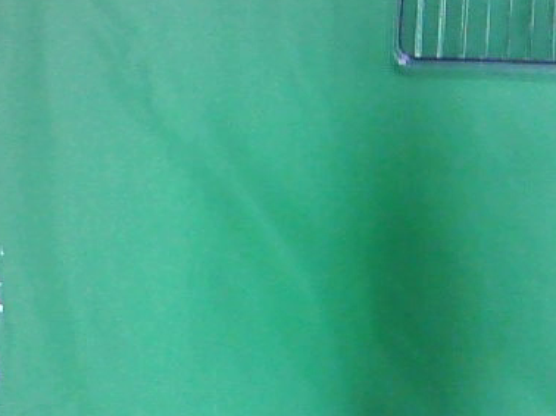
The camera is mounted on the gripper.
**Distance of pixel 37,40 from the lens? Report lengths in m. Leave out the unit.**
0.383

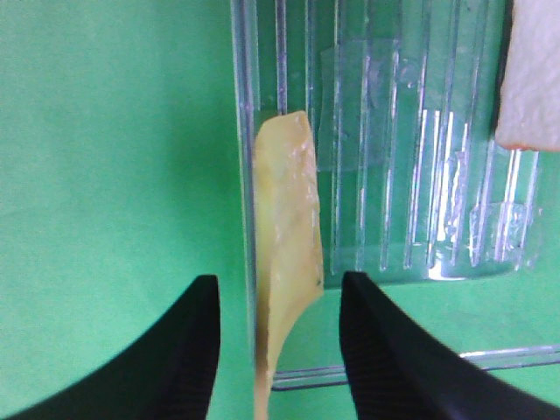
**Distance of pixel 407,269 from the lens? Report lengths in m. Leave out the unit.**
0.197

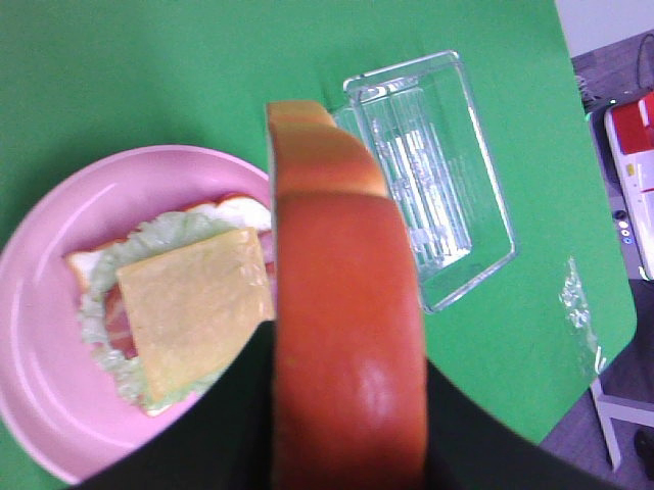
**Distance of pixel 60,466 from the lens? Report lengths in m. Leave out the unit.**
0.262

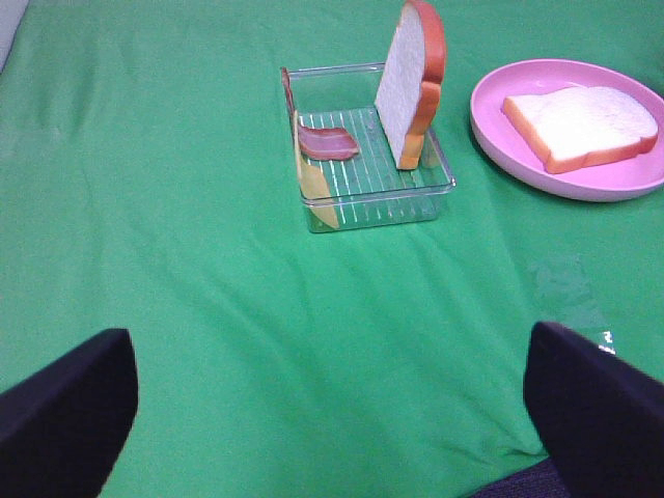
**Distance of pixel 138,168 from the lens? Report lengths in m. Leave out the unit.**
0.515

